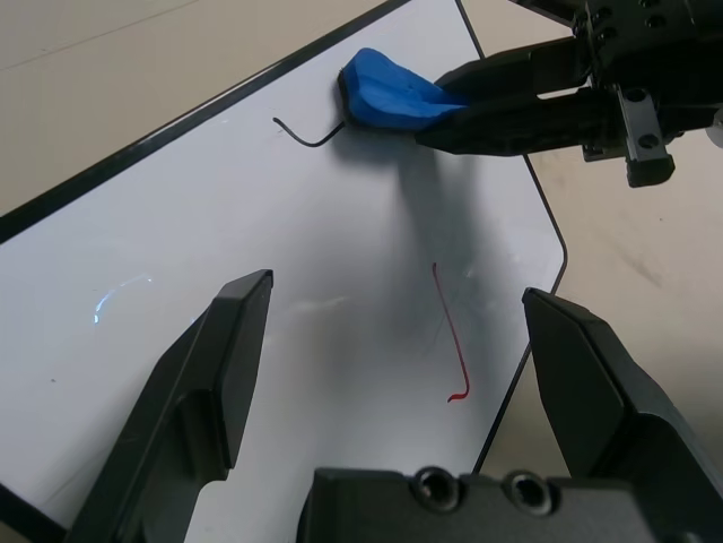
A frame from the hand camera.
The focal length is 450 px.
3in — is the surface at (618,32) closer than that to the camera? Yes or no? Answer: no
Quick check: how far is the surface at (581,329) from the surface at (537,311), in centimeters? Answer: about 2.1cm
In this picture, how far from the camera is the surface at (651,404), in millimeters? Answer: about 79mm
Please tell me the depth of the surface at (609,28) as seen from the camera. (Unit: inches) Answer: about 6.5in
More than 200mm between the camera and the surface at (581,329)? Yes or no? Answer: no
